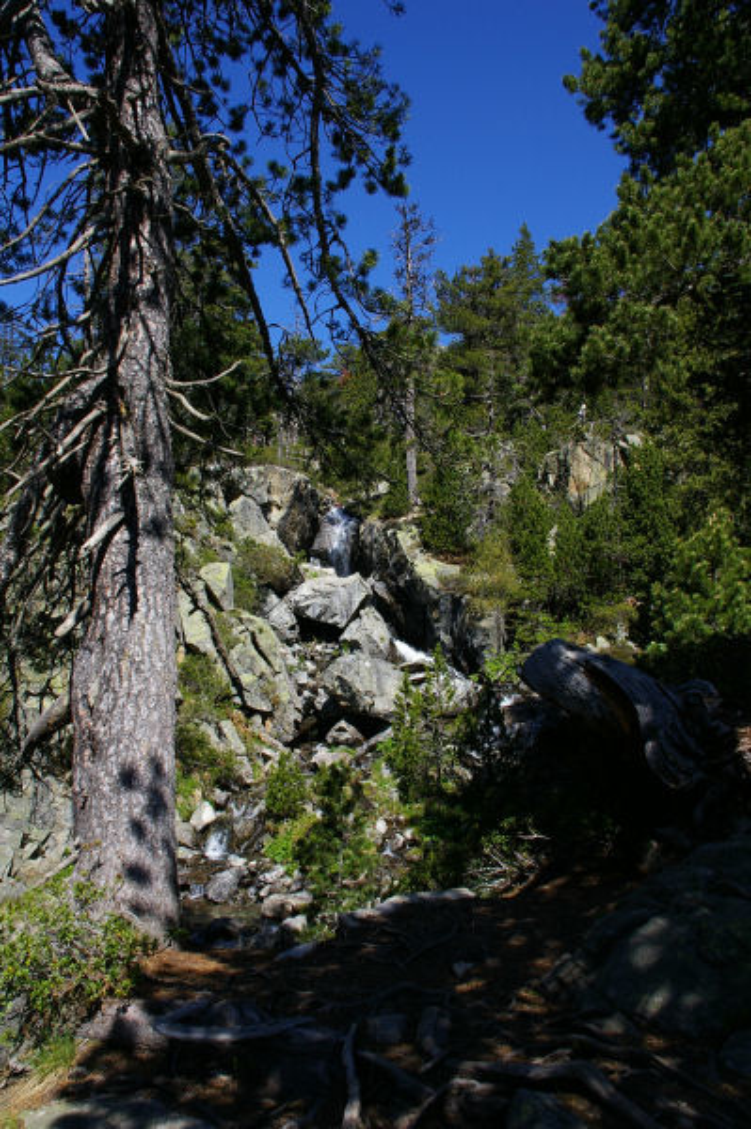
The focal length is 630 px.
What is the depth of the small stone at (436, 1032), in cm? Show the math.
Endpoints: (439, 1007), (429, 1057)
Actual size: about 20.7 cm
Apparent size = sqrt((439 - 429)^2 + (1057 - 1007)^2) = 51 px
Depth = focal length * actual size / apparent size = 630 * 20.7 / 51 = 255.7 cm
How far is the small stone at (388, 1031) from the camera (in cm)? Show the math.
Endpoints: (364, 1029), (407, 1029)
Actual size: about 17.5 cm
Apparent size = 407 - 364 = 43 px
Depth = focal length * actual size / apparent size = 630 * 17.5 / 43 = 256.4 cm
